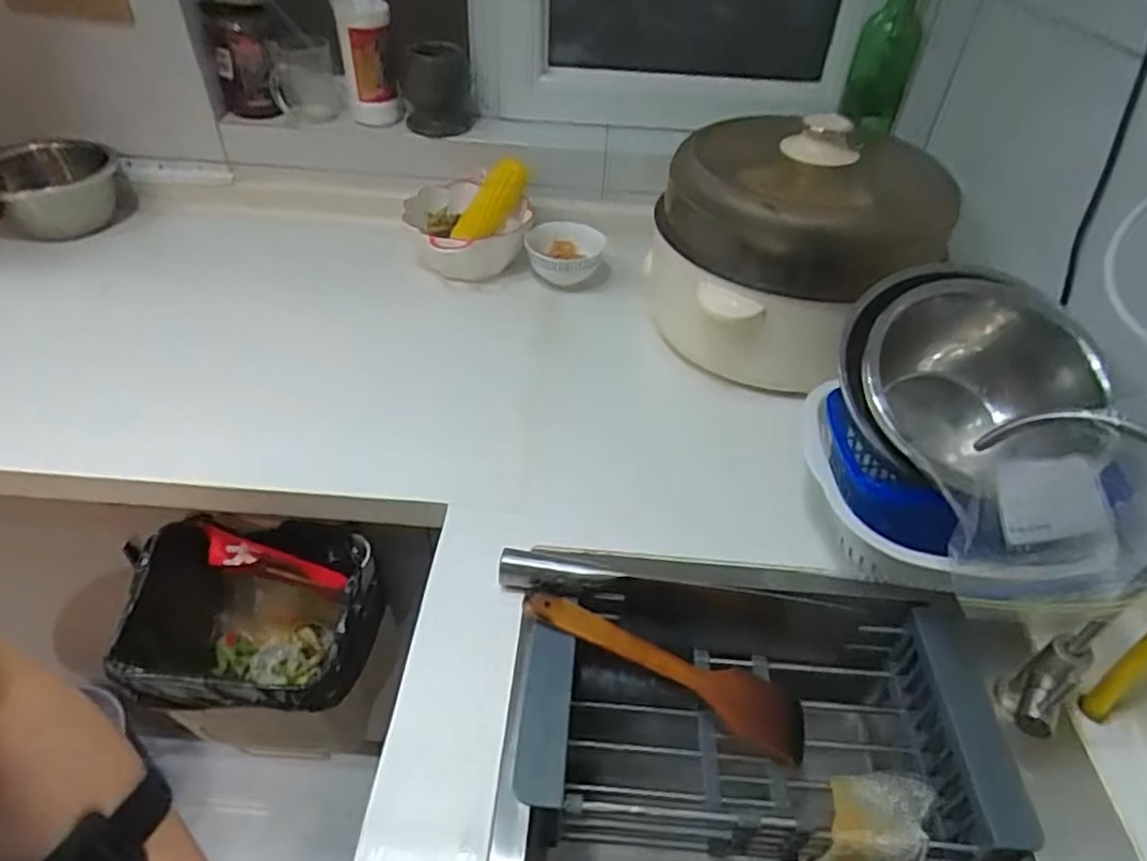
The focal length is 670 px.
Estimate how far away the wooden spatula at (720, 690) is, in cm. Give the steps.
Endpoints: (531, 595), (802, 759)
Real size ≈ 27.6 cm
Apparent size = √((802 − 531)² + (759 − 595)²) = 317 px
Depth = focal length × real size ÷ apparent size = 670 × 27.6 ÷ 317 = 58.3 cm
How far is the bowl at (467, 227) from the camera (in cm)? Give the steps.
Endpoints: (402, 221), (527, 172)
Real size ≈ 18.9 cm
Apparent size = √((527 − 402)² + (221 − 172)²) = 134 px
Depth = focal length × real size ÷ apparent size = 670 × 18.9 ÷ 134 = 94.5 cm
